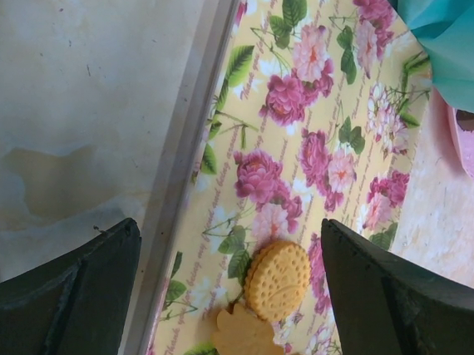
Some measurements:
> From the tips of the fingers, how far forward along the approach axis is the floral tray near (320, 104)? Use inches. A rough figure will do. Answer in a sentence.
The fingertips would come level with the floral tray near (320, 104) after a forward move of 4 in.
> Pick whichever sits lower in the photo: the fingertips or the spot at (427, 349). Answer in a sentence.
In the photo, the spot at (427, 349) appears lower than the fingertips.
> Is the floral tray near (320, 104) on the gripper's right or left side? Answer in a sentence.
To grasp the floral tray near (320, 104), the jaws have to slide right.
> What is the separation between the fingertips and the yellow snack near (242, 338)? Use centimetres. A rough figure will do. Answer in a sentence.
The straight-line distance between the gripper tips and the yellow snack near (242, 338) is 8 cm.
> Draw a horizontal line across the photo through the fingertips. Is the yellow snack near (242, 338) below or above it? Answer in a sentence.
The yellow snack near (242, 338) appears below the fingertips in the photo.
